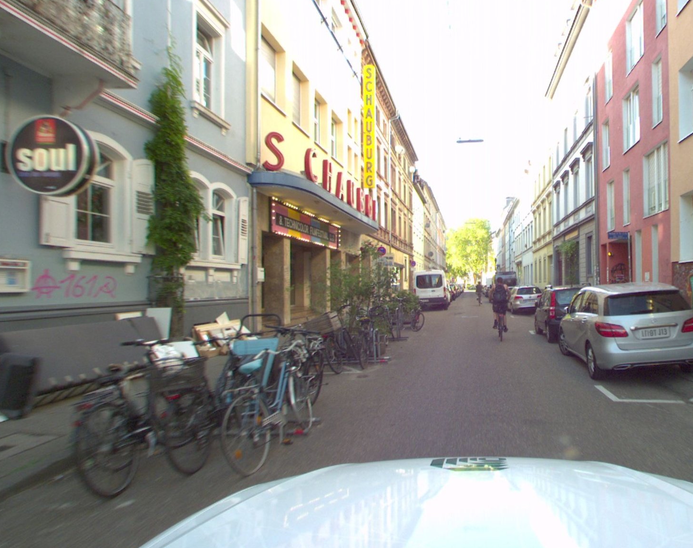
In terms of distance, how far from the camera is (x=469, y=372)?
299 inches

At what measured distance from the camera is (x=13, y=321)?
23.7ft

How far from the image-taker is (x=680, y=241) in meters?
10.8

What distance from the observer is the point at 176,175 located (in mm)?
9867

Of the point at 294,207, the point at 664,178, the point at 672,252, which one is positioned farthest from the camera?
the point at 294,207

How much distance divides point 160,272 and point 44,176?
3.11m

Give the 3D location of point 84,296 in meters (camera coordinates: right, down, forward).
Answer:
(-3.82, 0.35, 8.37)

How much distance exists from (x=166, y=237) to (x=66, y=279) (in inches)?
76.9

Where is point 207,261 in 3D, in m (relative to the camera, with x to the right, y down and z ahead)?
(-2.86, -0.25, 11.37)

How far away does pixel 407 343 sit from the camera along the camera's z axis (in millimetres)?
12379

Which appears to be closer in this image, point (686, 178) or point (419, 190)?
point (686, 178)

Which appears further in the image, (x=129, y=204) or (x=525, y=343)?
(x=525, y=343)

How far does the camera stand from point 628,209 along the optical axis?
611 inches

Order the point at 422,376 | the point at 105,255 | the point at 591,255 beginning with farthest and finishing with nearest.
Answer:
the point at 591,255, the point at 105,255, the point at 422,376

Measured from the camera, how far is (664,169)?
488 inches

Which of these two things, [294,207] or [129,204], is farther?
[294,207]

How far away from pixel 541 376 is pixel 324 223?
13223 millimetres

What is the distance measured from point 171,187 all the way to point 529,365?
24.6 ft

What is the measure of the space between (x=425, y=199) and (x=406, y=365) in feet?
159

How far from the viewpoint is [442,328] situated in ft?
52.7

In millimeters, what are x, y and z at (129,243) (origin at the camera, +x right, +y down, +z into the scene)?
(-3567, -513, 9304)

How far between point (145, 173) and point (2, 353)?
4.09 m

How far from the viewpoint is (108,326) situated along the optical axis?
26.1ft
